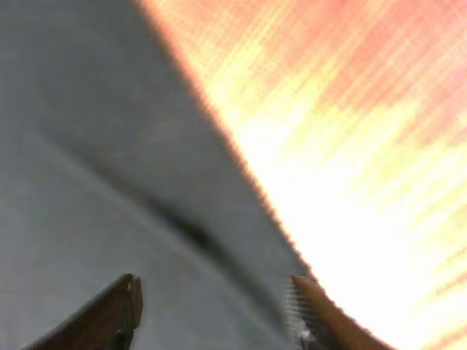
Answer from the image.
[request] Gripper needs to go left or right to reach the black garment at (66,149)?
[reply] Left.
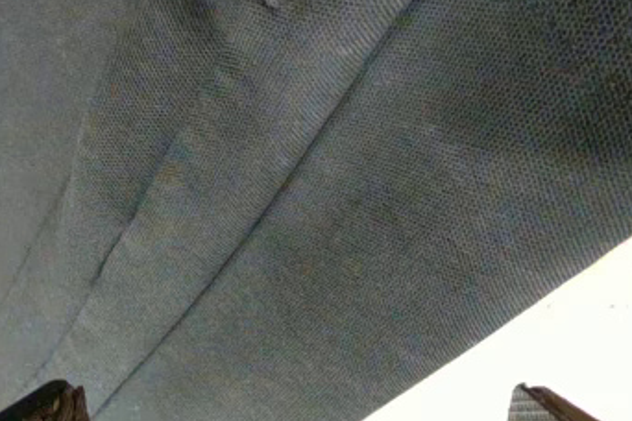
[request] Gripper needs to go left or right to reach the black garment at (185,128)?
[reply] Left.
